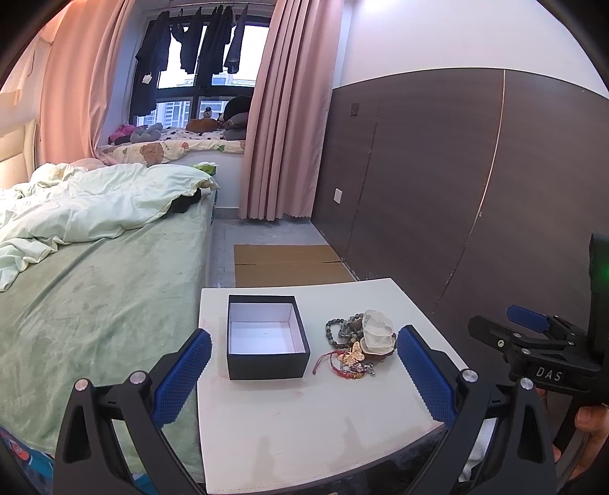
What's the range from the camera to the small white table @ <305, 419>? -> 24.6 centimeters
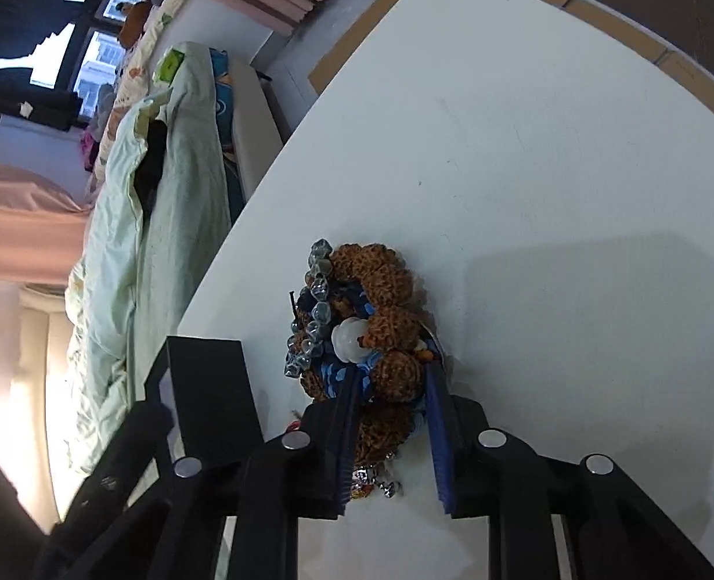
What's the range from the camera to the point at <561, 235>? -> 10.4 centimeters
